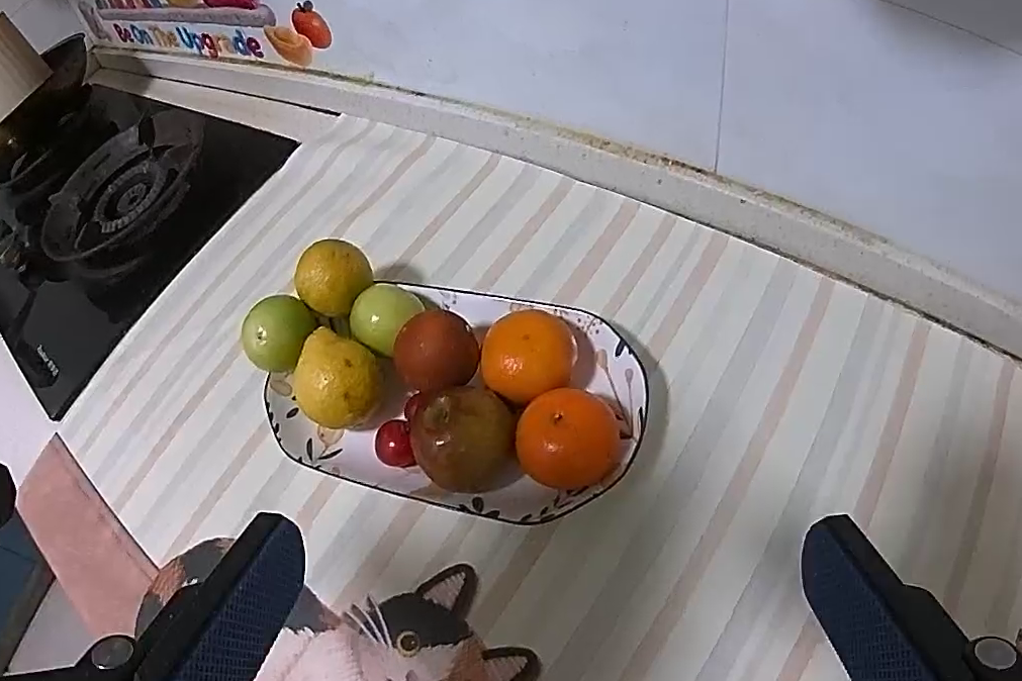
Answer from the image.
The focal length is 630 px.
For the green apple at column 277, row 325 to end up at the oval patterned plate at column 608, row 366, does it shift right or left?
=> Right.
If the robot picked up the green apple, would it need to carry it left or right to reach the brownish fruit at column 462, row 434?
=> Right.
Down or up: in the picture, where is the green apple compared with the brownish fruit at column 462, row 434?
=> Up.
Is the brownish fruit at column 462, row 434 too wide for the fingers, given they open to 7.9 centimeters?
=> No.
